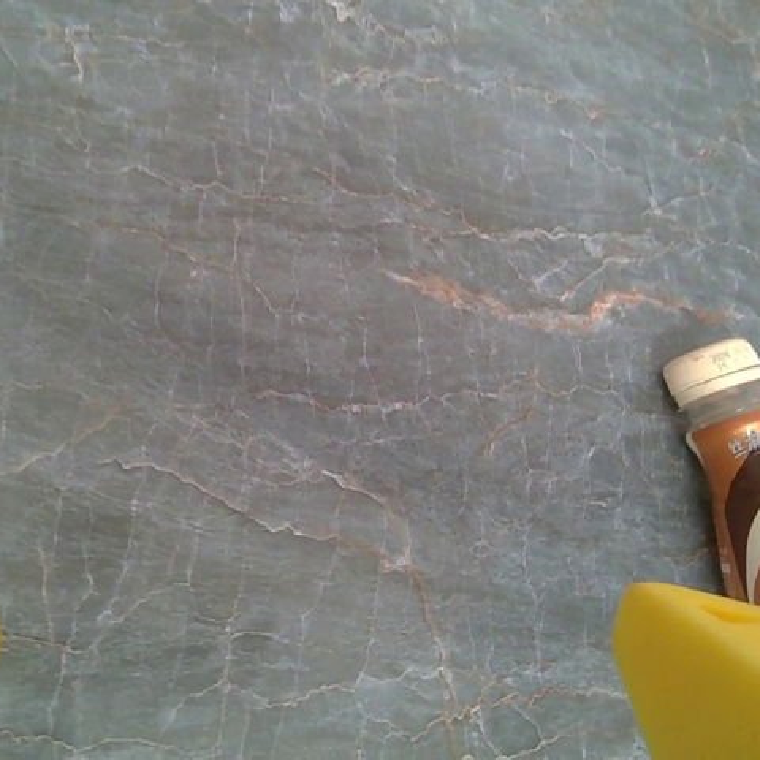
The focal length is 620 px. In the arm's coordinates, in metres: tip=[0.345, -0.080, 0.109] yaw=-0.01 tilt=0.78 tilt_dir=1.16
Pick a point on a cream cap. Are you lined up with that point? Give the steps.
Cream cap: pixel (724, 364)
Spot straight below the gripper: (187, 579)
Offset right in the image ≈ 0.194 m
Offset up in the image ≈ 0.074 m
Image right, in the arm's axes = (cos(yaw), sin(yaw)) = (cos(-0.01), sin(-0.01)) = (1.000, -0.010)
Image up, in the arm's axes = (-sin(yaw), cos(yaw)) = (0.010, 1.000)
Move = offset right * image right + offset up * image up = 0.194 * (1.000, -0.010) + 0.074 * (0.010, 1.000) = (0.195, 0.072) m
Target = tip + move = (0.345, -0.080) + (0.195, 0.072) = (0.540, -0.008) m
Distance to move = sqrt(0.195^2 + 0.072^2) = 0.208 m
Lined up (within 0.02 m)? 0.208 >= 0.02, so no
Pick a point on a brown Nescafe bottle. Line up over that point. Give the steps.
Brown Nescafe bottle: pixel (744, 436)
Spot straight below the gripper: (187, 579)
Offset right in the image ≈ 0.196 m
Offset up in the image ≈ 0.046 m
Image right, in the arm's axes = (cos(yaw), sin(yaw)) = (cos(-0.01), sin(-0.01)) = (1.000, -0.010)
Image up, in the arm's axes = (-sin(yaw), cos(yaw)) = (0.010, 1.000)
Move = offset right * image right + offset up * image up = 0.196 * (1.000, -0.010) + 0.046 * (0.010, 1.000) = (0.196, 0.044) m
Target = tip + move = (0.345, -0.080) + (0.196, 0.044) = (0.541, -0.036) m
Distance to move = sqrt(0.196^2 + 0.044^2) = 0.201 m
Lined up before moving (within 0.02 m)? 0.201 >= 0.02, so no
